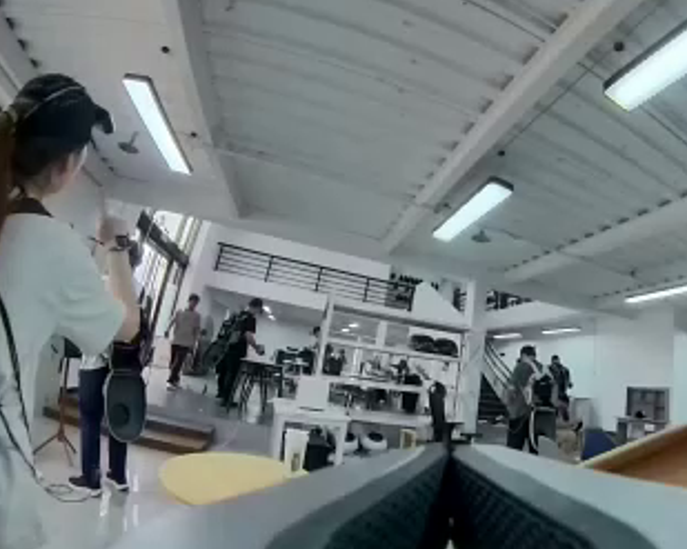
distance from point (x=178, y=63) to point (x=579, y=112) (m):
2.53
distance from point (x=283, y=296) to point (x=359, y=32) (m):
4.93
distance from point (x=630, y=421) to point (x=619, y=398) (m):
0.49
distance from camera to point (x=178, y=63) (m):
1.92
